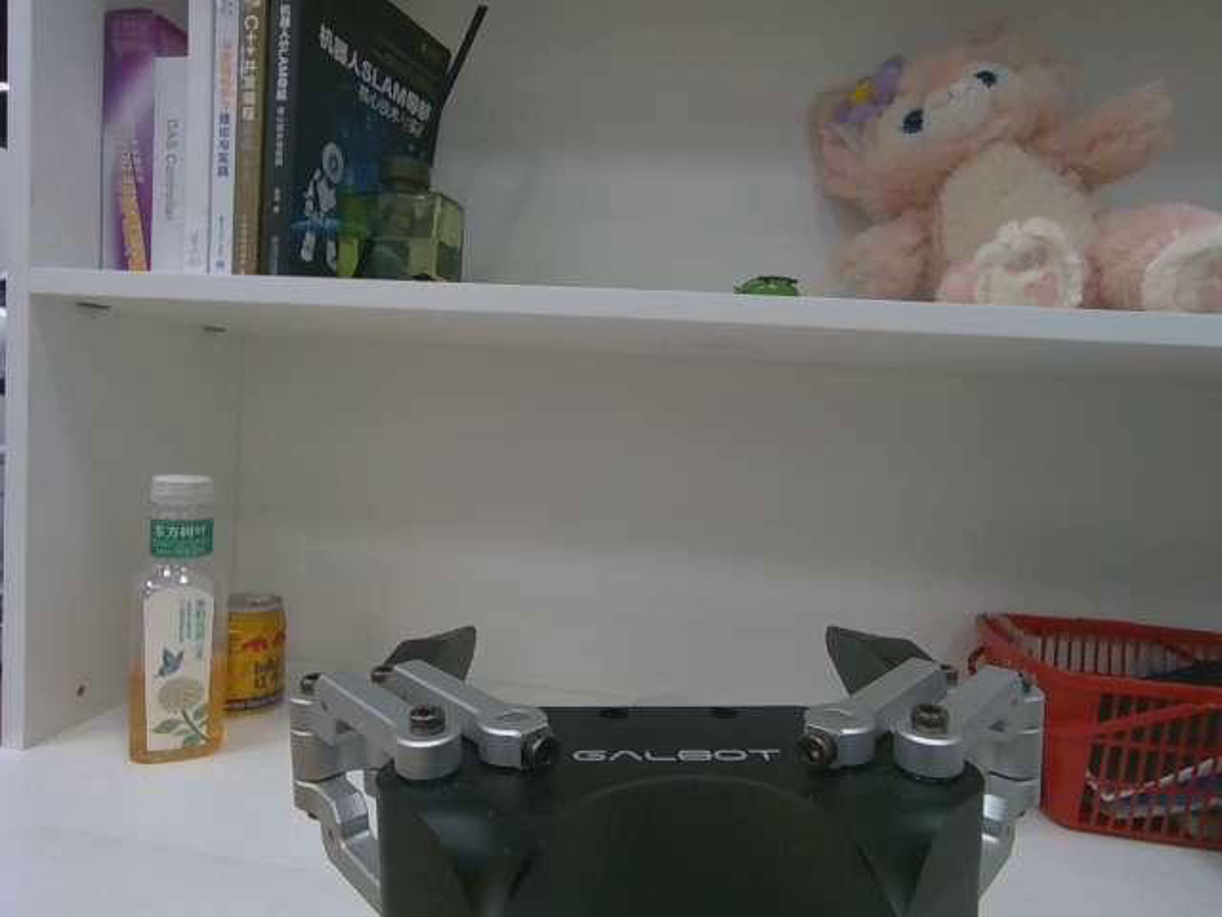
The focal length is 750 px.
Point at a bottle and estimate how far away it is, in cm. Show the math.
Pixel: (176, 692)
Endpoints: (174, 758), (186, 476)
Size in the image = sqrt((186 - 174)^2 + (758 - 476)^2) = 282 px
Actual size ≈ 20.3 cm
Distance = focal length * actual size / size in the image = 750 * 20.3 / 282 = 54.0 cm
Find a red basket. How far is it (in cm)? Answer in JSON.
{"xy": [1131, 744], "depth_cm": 49.7}
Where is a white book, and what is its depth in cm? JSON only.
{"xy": [172, 67], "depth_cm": 55.9}
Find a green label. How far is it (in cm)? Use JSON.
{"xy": [172, 535], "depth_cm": 53.4}
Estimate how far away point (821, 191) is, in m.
0.672
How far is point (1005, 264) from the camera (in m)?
0.476
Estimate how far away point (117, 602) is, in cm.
61.8
